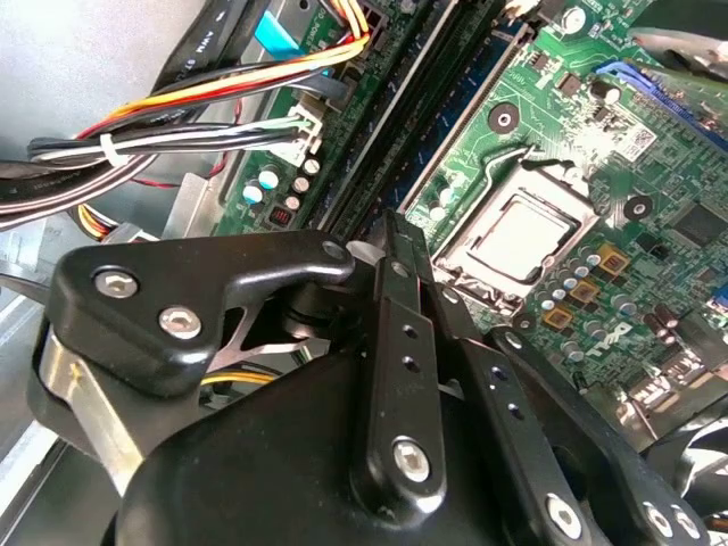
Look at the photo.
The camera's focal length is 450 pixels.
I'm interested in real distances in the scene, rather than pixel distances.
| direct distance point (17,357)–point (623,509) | 17 cm. |
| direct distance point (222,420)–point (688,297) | 24 cm. |
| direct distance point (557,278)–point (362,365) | 15 cm. |
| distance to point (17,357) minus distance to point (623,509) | 6 cm. |
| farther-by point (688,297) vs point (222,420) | 15 cm. |
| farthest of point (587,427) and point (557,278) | Point (557,278). |
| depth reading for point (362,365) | 9 cm. |
